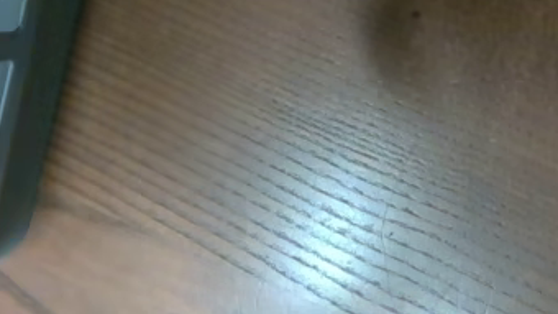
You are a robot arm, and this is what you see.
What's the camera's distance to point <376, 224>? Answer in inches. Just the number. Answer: 8.4
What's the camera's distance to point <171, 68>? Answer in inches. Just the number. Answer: 8.9
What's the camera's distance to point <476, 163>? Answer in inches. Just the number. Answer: 7.7
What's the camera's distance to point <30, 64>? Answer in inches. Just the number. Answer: 8.1
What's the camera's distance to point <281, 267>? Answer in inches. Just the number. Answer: 9.1
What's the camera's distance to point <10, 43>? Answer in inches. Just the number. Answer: 7.3
